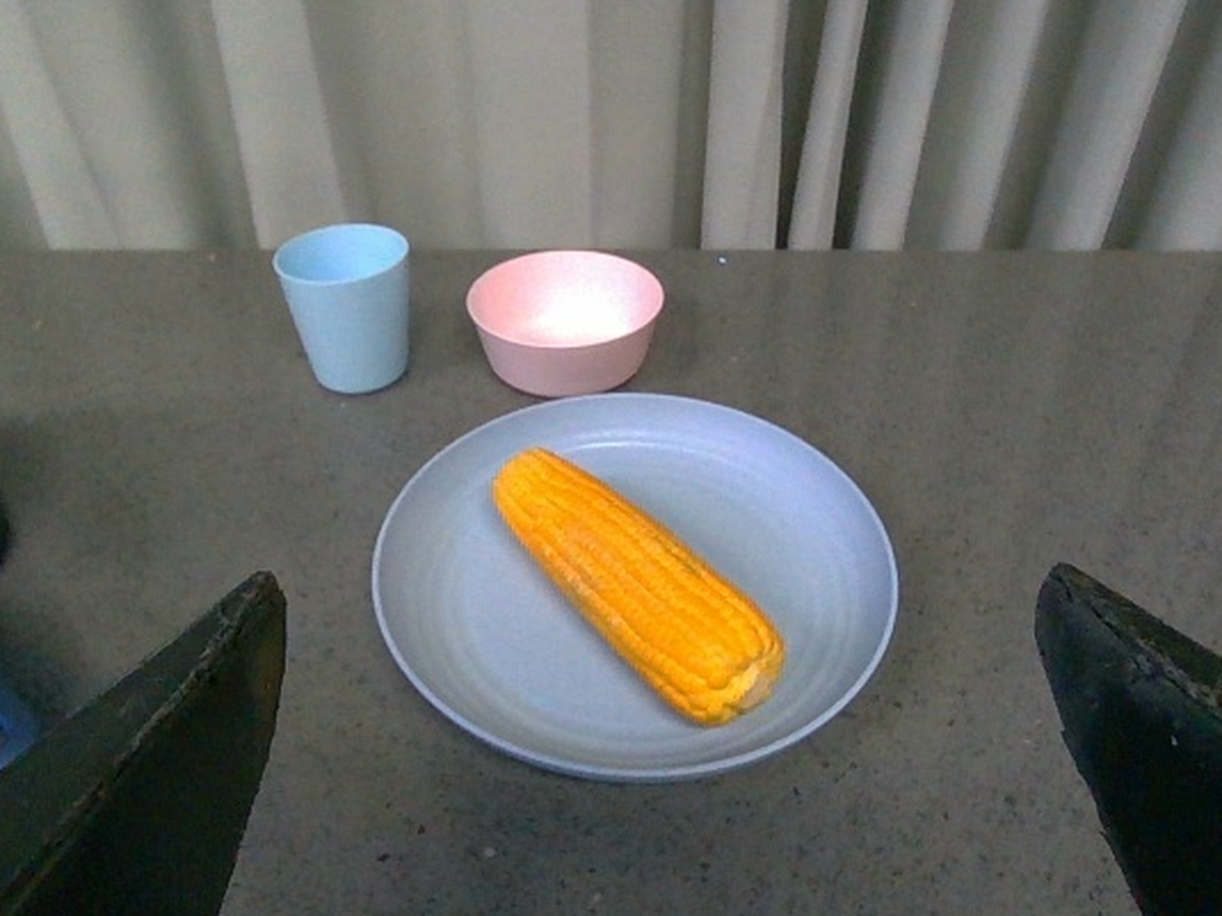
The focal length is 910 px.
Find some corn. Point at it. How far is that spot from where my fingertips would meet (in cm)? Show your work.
Where the fingertips would meet: pixel (654, 594), depth ~ 10.0 cm
Corn: pixel (677, 620), depth ~ 33.8 cm
Ahead = object depth - fingertip depth = 33.8 - 10.0 = 23.8 cm
Right of the fingertips ~ 2.7 cm
Down from the fingertips ~ 6.3 cm
Total distance = sqrt(ahead**2 + right**2 + down**2) = sqrt(23.8**2 + 2.7**2 + 6.3**2) = 24.8 cm
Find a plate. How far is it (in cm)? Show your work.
Pixel: (483, 636)
Edges: (373, 587), (896, 587)
Apparent span = 896 - 373 = 523 px
Real span ~ 21.6 cm
Distance from the camera = focal length * real span / apparent span = 910 * 21.6 / 523 = 37.6 cm
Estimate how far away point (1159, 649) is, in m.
0.082
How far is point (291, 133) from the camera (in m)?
0.652
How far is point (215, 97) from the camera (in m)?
0.673
